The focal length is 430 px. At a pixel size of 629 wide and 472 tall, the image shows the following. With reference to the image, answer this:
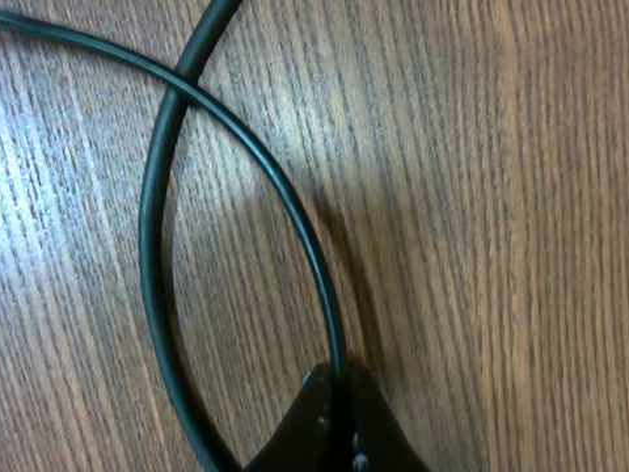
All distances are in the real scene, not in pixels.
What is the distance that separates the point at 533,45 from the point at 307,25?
0.057 metres

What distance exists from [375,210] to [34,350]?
85 mm

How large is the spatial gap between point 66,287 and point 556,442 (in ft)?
0.428

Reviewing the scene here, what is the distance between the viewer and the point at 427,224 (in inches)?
4.11

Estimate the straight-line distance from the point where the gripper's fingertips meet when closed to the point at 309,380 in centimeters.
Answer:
1.4

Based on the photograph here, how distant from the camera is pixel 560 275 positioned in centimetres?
10.7

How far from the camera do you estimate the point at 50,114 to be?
9.9 centimetres

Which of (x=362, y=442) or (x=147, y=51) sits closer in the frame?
(x=362, y=442)

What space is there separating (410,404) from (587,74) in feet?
0.317

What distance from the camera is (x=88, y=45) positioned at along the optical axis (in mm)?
94

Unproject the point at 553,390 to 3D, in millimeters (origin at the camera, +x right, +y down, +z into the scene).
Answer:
(64, 41, 109)

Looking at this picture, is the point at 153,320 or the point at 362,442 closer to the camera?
the point at 362,442

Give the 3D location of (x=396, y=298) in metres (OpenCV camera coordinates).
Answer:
(0.021, 0.016, 0.105)

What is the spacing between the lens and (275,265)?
10.3cm

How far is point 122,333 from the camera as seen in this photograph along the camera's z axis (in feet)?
0.336

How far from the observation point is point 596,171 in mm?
106

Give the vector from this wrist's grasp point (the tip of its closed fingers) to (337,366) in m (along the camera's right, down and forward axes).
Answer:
(-0.001, -0.003, 0.005)

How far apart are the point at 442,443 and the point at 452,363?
22 mm

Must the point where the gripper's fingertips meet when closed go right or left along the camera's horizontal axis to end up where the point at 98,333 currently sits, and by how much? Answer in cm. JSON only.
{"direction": "left", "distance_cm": 5.6}

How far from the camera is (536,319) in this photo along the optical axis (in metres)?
0.107

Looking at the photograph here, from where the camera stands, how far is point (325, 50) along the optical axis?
0.101 m

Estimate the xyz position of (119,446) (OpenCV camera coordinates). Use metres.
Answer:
(-0.046, 0.050, 0.104)

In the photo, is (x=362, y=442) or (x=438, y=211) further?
(x=438, y=211)

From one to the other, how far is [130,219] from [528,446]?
4.61 inches

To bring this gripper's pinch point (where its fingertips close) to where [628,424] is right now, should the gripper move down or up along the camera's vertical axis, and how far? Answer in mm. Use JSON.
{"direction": "down", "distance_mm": 18}
